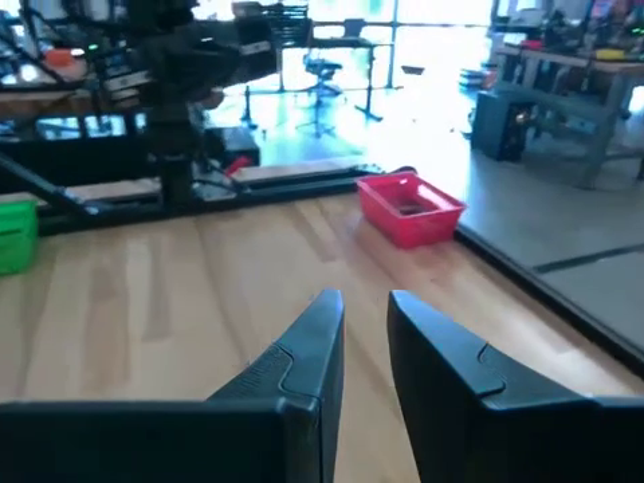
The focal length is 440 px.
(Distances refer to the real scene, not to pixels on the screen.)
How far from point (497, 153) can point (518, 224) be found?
3.761 feet

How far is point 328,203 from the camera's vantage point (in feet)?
2.457

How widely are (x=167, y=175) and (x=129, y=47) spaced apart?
28.8cm

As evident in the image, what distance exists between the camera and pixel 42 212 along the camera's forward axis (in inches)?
25.84

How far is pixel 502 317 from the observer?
0.488 meters

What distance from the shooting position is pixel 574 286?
6.570ft

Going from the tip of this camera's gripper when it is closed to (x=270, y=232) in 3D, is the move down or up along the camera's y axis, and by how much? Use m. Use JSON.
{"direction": "up", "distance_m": 0.031}

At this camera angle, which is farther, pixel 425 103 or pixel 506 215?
pixel 425 103

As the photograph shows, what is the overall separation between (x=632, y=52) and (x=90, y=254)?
11.469ft

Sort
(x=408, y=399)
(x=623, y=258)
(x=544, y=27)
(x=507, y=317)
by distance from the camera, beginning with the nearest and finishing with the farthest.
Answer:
(x=408, y=399)
(x=507, y=317)
(x=623, y=258)
(x=544, y=27)

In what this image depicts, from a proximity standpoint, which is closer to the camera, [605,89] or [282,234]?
[282,234]

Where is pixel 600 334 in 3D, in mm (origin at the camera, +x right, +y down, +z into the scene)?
(290, 97, 446)

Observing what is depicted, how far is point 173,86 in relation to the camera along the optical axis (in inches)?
15.76

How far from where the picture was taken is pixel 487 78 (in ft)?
12.492

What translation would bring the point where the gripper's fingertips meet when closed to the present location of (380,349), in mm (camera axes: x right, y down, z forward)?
(45, 91, 333)

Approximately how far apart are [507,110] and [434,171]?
74.4cm

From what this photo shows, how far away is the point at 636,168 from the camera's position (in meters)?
3.465

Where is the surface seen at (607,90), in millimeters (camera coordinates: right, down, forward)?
(2015, -1067, 3016)

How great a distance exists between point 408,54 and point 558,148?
169.1 centimetres

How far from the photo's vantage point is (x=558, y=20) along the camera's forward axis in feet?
11.007

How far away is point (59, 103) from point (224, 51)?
1.391 meters

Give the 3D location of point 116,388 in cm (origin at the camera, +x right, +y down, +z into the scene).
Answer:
(-18.2, 13.0, 39.2)

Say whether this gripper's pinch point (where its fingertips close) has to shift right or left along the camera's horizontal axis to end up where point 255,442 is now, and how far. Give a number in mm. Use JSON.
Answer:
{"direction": "left", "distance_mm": 19}

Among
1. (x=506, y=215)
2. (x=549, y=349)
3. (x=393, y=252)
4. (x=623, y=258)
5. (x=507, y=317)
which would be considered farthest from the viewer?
(x=506, y=215)

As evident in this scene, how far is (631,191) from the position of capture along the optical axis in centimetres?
303.8

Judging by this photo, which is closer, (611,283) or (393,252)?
(393,252)

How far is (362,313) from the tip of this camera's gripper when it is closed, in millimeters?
389
